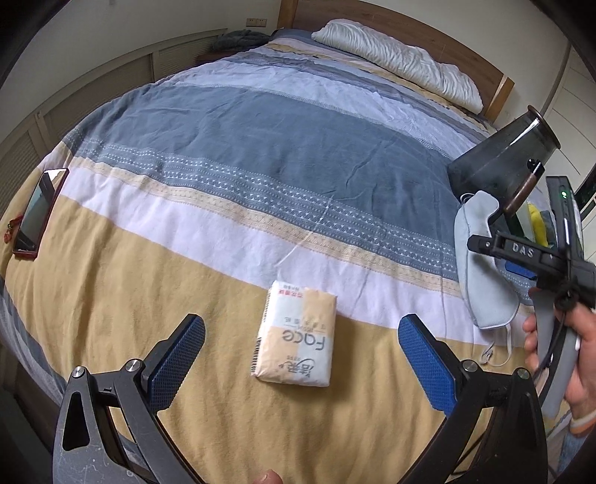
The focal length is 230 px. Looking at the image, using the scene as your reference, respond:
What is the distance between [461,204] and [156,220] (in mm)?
446

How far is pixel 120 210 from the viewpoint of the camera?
0.650 ft

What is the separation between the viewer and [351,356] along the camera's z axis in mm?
175

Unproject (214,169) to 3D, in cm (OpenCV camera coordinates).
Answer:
(-10.3, -10.2, 25.0)

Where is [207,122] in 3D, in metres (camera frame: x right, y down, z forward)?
(-0.152, -0.218, 0.312)

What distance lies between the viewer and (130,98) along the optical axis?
351mm

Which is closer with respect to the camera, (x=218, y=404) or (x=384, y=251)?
(x=218, y=404)

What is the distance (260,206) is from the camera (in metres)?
0.234

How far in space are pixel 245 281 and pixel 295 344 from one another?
7.1cm

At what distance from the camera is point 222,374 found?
14.7 cm

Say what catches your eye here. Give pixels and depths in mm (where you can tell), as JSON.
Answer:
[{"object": "red case", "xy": [35, 212]}, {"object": "sleep mask", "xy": [480, 268], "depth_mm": 214}, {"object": "white pillow", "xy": [398, 63]}, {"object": "striped bedspread", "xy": [260, 156], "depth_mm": 278}]

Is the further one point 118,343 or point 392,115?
point 392,115

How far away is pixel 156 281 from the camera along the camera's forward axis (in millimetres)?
173

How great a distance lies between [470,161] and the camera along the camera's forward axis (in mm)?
317

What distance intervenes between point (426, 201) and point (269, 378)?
0.308 m

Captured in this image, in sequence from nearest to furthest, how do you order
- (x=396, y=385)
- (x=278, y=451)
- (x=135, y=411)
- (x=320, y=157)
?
1. (x=135, y=411)
2. (x=278, y=451)
3. (x=396, y=385)
4. (x=320, y=157)

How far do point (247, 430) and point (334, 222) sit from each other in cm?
21.2

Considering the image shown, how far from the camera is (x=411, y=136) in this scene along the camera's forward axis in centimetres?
42.4
